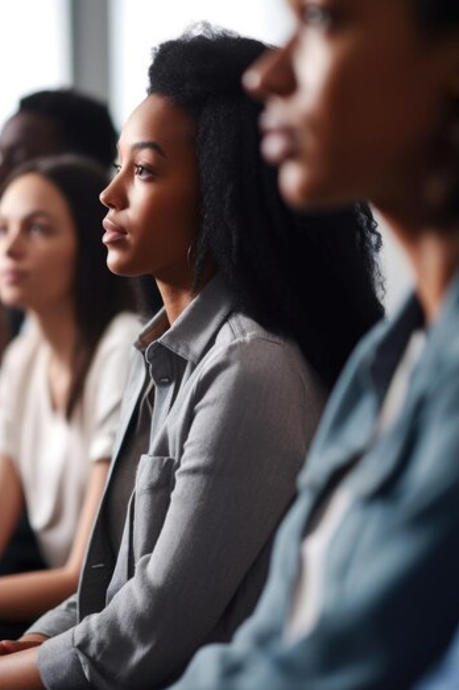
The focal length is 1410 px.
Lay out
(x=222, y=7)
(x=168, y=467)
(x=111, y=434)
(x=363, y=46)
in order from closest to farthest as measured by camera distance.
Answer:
(x=363, y=46), (x=168, y=467), (x=111, y=434), (x=222, y=7)

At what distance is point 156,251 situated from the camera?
1.65 m

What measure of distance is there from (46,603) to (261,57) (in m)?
1.01

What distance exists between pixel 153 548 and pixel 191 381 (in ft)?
0.61

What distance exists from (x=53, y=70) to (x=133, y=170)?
2805 mm

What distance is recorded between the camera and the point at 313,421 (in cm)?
152

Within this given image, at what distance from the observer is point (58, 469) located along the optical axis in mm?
2523

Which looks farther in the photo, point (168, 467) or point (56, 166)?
point (56, 166)

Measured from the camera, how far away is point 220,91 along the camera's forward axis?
1.60 metres

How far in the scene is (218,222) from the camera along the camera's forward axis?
5.17 ft

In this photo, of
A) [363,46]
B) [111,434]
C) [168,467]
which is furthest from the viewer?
[111,434]

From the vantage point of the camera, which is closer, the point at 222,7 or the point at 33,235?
the point at 33,235

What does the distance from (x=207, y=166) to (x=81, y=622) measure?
21.4 inches

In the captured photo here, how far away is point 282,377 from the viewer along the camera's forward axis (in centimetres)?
150

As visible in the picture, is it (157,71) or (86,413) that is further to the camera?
(86,413)

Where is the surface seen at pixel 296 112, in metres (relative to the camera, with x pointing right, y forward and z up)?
(0.04, 0.95, 0.16)

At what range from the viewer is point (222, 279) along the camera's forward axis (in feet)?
5.33

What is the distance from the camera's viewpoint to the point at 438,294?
0.96m

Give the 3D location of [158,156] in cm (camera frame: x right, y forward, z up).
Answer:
(-8, 164, 22)

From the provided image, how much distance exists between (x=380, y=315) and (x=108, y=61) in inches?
116

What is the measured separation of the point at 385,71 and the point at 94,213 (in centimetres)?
174

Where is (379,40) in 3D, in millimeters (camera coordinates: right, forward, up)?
(97, 909, 197)

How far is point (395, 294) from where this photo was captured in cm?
310
